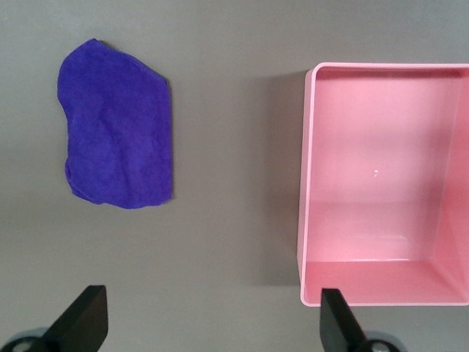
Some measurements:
Relative to where the hand is now, is the cloth at (118, 136) left or right? Answer: I'd say left.
From the tips of the fingers, how far forward along the approach axis is the cloth at (118, 136)? Answer in mm. Answer: Roughly 370 millimeters.
In this wrist-cam shot, should you move up or down to point straight at the cloth at (118, 136)? Answer: Head up to aim at the cloth at (118, 136).
